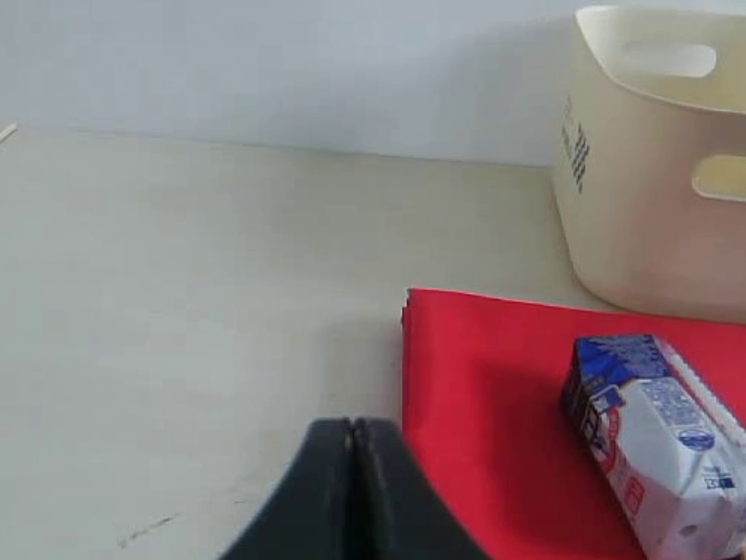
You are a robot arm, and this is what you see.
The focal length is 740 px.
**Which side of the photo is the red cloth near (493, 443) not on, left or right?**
left

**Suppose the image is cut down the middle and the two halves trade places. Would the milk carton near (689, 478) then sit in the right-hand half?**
no

